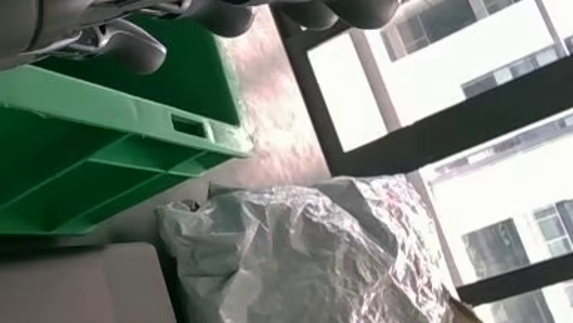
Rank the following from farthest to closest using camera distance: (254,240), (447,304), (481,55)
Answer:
(481,55) → (447,304) → (254,240)

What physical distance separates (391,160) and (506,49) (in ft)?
2.18

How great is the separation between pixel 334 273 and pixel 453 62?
2.54 m

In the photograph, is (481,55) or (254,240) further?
(481,55)

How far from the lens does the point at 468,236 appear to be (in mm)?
2780

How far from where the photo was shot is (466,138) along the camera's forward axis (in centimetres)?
275.7

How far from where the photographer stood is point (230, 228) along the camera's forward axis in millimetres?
377

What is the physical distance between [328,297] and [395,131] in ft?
8.41

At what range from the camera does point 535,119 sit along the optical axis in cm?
262.9

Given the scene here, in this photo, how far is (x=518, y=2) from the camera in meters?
2.69

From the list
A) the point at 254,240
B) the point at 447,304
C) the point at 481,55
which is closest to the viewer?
the point at 254,240

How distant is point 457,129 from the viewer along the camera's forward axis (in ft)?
9.10

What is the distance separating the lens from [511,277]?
8.783 ft

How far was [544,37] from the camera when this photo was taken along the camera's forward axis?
8.633 feet

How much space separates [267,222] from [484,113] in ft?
8.12

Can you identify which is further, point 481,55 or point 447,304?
point 481,55

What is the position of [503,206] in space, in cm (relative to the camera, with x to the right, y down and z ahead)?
(89.5, 19.1, 271.4)

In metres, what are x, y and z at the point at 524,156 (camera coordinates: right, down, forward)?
(0.966, -0.018, 2.681)

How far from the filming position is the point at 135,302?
302 millimetres

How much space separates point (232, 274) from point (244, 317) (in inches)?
0.99

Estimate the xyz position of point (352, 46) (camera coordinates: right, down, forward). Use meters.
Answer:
(0.300, -0.534, 3.032)

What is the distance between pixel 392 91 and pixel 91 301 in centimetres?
273.3
